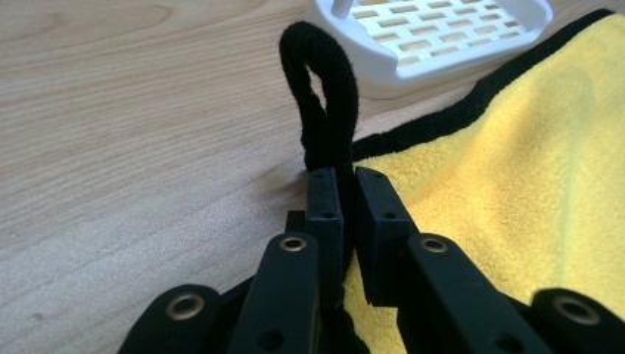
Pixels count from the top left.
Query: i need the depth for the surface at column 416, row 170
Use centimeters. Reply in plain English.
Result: The estimated depth of the surface at column 416, row 170 from the camera is 11.5 centimeters.
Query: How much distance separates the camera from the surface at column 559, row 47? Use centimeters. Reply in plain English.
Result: From where the picture was taken, the surface at column 559, row 47 is about 21.4 centimeters away.
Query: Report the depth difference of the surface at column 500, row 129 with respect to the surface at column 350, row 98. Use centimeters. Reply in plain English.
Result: How much farther the surface at column 500, row 129 is than the surface at column 350, row 98 from the camera: 7.4 centimeters.
